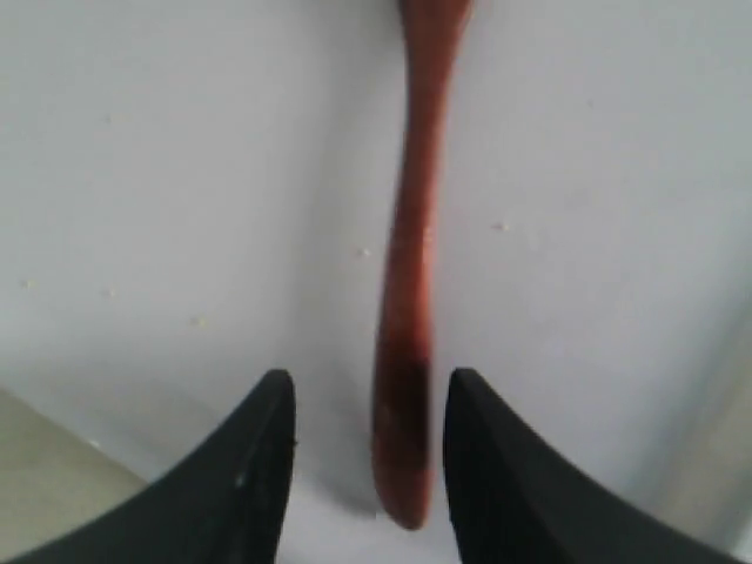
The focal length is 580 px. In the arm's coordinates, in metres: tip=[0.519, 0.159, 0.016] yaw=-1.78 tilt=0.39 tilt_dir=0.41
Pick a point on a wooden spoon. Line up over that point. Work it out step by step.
Wooden spoon: at (431, 22)
Where the gripper would land: (380, 398)
Offset right in the picture ~ 0.009 m
Offset up in the picture ~ 0.085 m
Picture right, in the arm's axes = (cos(yaw), sin(yaw)) = (cos(-1.78), sin(-1.78)) = (-0.208, -0.978)
Picture up, in the arm's axes = (-sin(yaw), cos(yaw)) = (0.978, -0.208)
Move = offset right * picture right + offset up * picture up = 0.009 * (-0.208, -0.978) + 0.085 * (0.978, -0.208) = (0.081, -0.026) m
Target = tip + move = (0.519, 0.159) + (0.081, -0.026) = (0.600, 0.133) m
Distance to move = sqrt(0.081**2 + (-0.026)**2) = 0.085 m
Lined up to begin with (within 0.02 m)? 0.085 >= 0.02, so no
